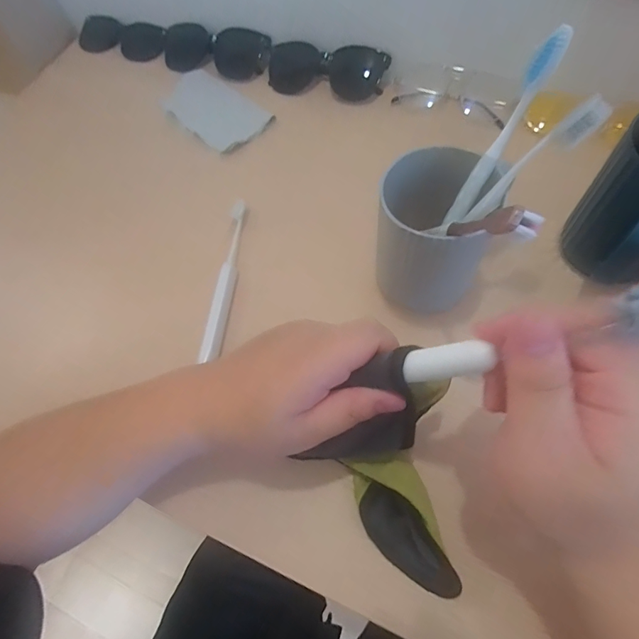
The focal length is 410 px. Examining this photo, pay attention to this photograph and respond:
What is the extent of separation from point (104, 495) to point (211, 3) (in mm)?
767

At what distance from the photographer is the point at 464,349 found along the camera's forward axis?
186mm

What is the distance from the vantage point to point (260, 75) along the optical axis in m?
0.484

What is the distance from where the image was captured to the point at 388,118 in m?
0.451

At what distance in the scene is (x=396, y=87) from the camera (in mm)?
449

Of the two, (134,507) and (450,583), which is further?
(134,507)

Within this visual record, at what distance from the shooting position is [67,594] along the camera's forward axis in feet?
3.481

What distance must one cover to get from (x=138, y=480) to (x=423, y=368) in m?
0.203

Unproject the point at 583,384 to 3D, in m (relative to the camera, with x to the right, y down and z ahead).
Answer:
(0.100, 0.025, 0.154)

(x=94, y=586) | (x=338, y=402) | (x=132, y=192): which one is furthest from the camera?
(x=94, y=586)

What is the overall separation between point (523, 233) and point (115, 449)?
0.847 ft

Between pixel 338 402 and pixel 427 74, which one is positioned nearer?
pixel 338 402

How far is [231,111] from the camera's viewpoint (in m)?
0.461

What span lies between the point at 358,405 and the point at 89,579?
1269mm

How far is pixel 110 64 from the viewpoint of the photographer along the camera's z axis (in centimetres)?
50.1

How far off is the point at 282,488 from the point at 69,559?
1.176 m

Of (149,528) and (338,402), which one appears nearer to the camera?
(338,402)

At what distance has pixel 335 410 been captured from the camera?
21.7cm

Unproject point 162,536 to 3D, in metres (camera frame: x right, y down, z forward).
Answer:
(-0.461, 0.639, 1.194)

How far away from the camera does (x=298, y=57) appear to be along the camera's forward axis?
45.8 centimetres

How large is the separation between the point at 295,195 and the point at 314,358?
0.306m

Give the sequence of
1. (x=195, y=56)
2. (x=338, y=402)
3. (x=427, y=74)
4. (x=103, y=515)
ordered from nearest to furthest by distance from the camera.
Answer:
1. (x=338, y=402)
2. (x=103, y=515)
3. (x=427, y=74)
4. (x=195, y=56)

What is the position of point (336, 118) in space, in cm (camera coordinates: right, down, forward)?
(1.9, -22.3, 45.2)
